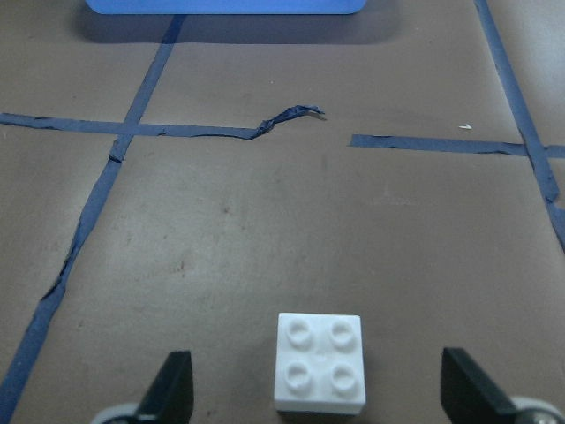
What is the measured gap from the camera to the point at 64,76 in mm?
286

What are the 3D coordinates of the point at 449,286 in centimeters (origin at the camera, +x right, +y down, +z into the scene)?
(7.6, 3.4, 18.8)

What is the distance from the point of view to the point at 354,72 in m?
0.282

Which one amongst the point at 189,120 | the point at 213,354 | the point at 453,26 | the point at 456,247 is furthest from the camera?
the point at 453,26

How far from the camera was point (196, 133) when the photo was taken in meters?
0.250

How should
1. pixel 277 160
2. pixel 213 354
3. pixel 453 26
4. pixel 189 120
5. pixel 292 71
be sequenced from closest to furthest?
pixel 213 354 < pixel 277 160 < pixel 189 120 < pixel 292 71 < pixel 453 26

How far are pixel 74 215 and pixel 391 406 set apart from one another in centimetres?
17.8

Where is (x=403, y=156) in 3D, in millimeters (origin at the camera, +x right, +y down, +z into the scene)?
(68, -32, 236)

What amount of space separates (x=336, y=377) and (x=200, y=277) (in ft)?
0.261

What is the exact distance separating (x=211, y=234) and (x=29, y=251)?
9.0 cm

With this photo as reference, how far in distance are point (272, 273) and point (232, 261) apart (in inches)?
0.80

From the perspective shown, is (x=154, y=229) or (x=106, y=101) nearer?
(x=154, y=229)

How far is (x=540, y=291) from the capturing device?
0.609 ft

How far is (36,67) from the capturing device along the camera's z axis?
0.961ft

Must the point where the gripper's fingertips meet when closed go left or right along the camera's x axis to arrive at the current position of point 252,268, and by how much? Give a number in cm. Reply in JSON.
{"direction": "left", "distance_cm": 2.7}

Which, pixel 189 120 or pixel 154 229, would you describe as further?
pixel 189 120

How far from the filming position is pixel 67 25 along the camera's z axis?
325mm

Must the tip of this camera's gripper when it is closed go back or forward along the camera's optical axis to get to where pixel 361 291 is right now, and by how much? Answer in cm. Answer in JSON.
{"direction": "forward", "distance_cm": 2.8}

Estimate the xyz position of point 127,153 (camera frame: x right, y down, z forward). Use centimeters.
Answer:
(-9.2, -3.5, 24.2)

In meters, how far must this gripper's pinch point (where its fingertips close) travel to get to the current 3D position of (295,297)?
0.033

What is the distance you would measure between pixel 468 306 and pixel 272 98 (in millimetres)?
170

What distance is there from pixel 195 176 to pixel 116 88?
10.1cm

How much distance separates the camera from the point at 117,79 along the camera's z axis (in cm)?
28.2

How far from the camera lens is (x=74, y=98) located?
0.892 ft

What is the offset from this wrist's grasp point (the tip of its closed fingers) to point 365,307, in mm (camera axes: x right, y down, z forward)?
(25, -15, 23)

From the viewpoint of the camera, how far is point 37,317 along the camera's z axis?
183mm

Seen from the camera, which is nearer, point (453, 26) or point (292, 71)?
point (292, 71)
